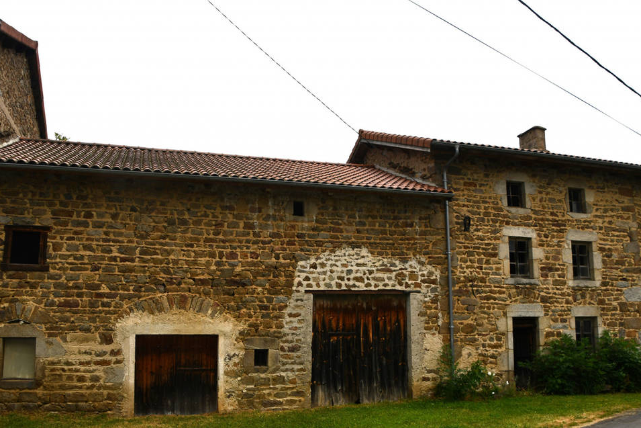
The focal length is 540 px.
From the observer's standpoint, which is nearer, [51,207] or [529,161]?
[51,207]

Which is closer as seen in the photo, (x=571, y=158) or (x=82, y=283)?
(x=82, y=283)

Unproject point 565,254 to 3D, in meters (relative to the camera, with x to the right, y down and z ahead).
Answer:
(5.43, 0.89, 11.67)

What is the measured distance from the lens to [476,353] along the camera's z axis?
10.5 metres

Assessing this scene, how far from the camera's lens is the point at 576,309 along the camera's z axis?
1152cm

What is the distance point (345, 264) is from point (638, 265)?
24.5 feet

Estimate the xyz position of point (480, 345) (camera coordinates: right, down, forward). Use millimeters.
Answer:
(3233, 2637, 10583)

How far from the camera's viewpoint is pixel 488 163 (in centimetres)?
1150

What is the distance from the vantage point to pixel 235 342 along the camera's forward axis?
30.2 ft

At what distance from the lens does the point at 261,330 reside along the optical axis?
30.7ft

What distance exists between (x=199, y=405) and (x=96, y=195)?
154 inches

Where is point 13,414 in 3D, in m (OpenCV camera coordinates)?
(-4.56, 2.98, 8.00)

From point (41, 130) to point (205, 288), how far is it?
27.3ft

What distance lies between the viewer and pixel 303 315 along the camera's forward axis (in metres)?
9.64

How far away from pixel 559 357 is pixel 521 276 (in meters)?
1.81

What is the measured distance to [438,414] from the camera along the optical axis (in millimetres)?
8568

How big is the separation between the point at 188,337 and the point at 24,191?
11.5ft

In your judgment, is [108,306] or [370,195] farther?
[370,195]

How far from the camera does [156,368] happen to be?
29.2ft

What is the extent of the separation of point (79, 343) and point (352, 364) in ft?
15.3

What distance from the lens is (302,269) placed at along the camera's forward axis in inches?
384
